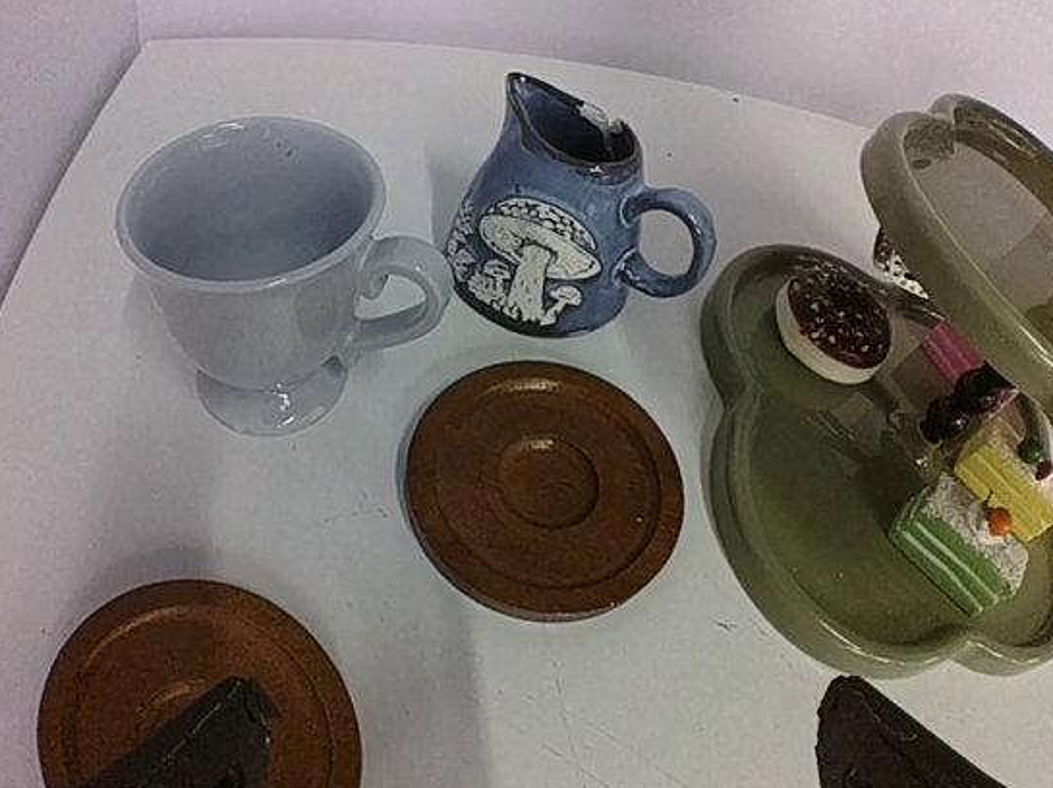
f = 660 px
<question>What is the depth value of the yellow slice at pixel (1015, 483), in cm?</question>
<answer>28.9</answer>
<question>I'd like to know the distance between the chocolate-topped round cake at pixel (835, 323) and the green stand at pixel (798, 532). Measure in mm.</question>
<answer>110</answer>
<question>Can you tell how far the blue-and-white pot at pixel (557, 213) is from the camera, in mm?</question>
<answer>264</answer>
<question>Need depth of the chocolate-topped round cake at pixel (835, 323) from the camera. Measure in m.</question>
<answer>0.311</answer>
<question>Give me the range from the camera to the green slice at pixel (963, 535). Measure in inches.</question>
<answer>9.8</answer>
